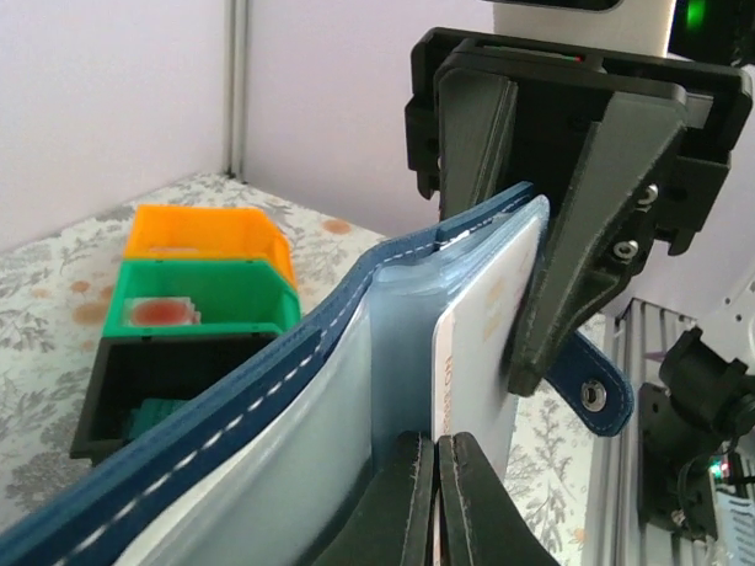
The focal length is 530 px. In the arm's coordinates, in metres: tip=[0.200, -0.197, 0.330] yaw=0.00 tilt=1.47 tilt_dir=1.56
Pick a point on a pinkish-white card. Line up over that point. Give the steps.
Pinkish-white card: at (482, 332)
Going straight down, the gripper lands at: (437, 461)
Error right in the image ≈ 0.006 m
Error up in the image ≈ 0.021 m
Image right, in the arm's axes = (cos(yaw), sin(yaw)) = (cos(0.00), sin(0.00)) = (1.000, 0.000)
Image up, in the arm's axes = (-sin(yaw), cos(yaw)) = (0.000, 1.000)
Move = error right × image right + error up × image up = 0.006 × (1.000, 0.000) + 0.021 × (0.000, 1.000) = (0.006, 0.021) m
Target = tip + move = (0.200, -0.197) + (0.006, 0.021) = (0.206, -0.176) m
Distance to move = √(0.006² + 0.021²) = 0.022 m
Lined up to begin with (within 0.02 m)? 0.022 ≥ 0.02, so no
